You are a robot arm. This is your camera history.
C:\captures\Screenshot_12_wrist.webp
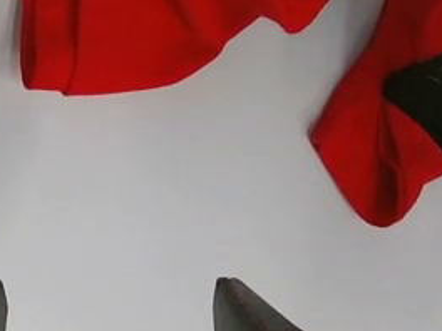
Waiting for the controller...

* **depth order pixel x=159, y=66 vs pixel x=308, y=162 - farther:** pixel x=308, y=162
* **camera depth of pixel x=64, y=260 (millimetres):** 246
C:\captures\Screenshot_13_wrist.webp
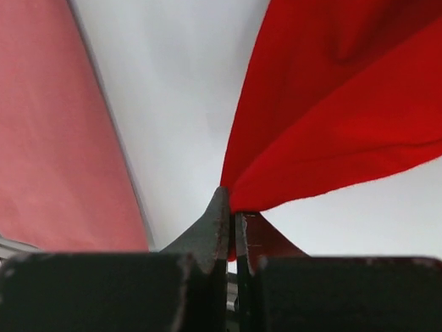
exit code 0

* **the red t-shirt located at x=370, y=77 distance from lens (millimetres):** 135
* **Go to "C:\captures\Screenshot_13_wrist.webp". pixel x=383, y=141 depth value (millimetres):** 145
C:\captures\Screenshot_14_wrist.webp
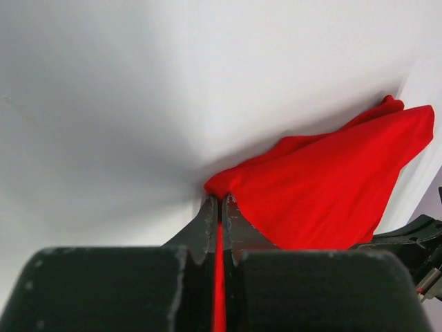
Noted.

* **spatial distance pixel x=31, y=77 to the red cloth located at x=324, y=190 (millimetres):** 176
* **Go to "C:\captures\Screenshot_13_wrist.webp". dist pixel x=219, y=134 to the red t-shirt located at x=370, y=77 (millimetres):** 101
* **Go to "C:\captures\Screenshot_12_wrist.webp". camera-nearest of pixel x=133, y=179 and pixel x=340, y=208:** pixel x=133, y=179
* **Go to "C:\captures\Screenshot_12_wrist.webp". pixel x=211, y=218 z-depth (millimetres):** 287
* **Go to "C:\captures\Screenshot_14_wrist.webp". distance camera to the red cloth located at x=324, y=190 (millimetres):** 192
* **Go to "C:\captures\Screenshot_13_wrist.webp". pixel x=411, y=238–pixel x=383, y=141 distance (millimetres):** 81
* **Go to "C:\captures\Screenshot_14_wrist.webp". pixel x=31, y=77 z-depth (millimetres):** 81
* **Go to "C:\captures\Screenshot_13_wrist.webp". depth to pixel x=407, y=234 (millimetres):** 189
